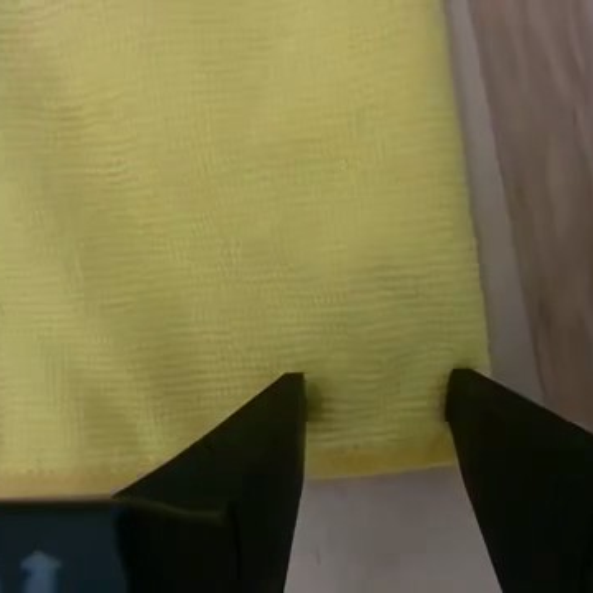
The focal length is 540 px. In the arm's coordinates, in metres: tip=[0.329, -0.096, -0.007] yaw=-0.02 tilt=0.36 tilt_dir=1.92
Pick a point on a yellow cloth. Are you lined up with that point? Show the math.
Yellow cloth: at (132, 216)
Going straight down, the gripper lands at: (375, 394)
Offset right in the image ≈ -0.052 m
Offset up in the image ≈ 0.038 m
Image right, in the arm's axes = (cos(yaw), sin(yaw)) = (cos(-0.02), sin(-0.02)) = (1.000, -0.020)
Image up, in the arm's axes = (-sin(yaw), cos(yaw)) = (0.020, 1.000)
Move = offset right × image right + offset up × image up = -0.052 × (1.000, -0.020) + 0.038 × (0.020, 1.000) = (-0.051, 0.039) m
Goal = tip + move = (0.329, -0.096) + (-0.051, 0.039) = (0.278, -0.057) m
Distance to move = √((-0.051)² + 0.039²) = 0.064 m
Lined up (within 0.02 m)? 0.064 ≥ 0.02, so no
